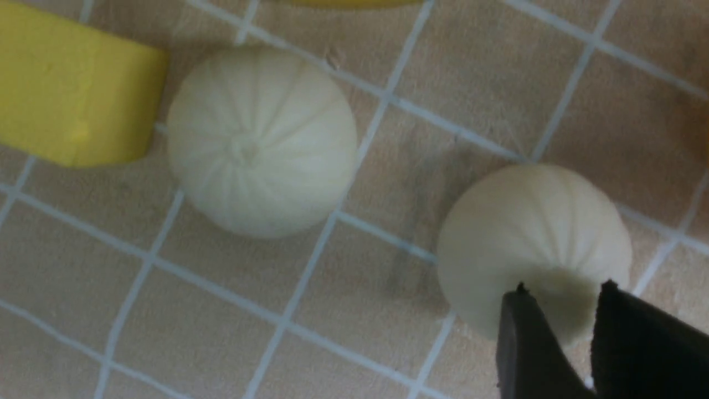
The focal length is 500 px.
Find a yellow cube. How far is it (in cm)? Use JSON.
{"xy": [72, 94], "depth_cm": 13.6}
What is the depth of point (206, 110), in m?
0.130
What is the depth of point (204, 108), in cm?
13.0
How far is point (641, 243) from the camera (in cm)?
15.3
